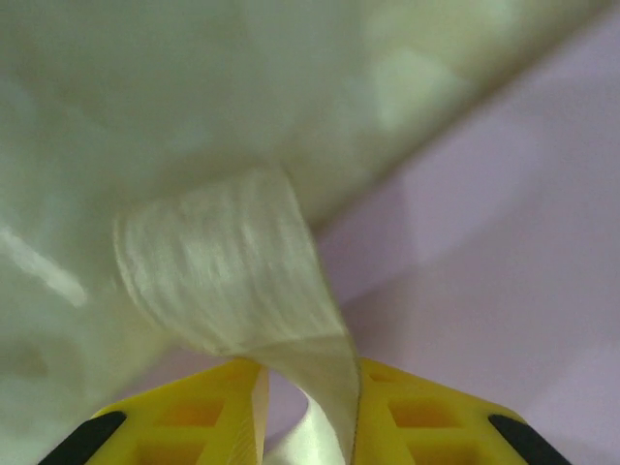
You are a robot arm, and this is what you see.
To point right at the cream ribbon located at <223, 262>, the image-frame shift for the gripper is up.
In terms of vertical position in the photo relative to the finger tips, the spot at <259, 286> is further up.
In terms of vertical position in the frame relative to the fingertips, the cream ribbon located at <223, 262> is further up.
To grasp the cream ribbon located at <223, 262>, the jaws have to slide left.
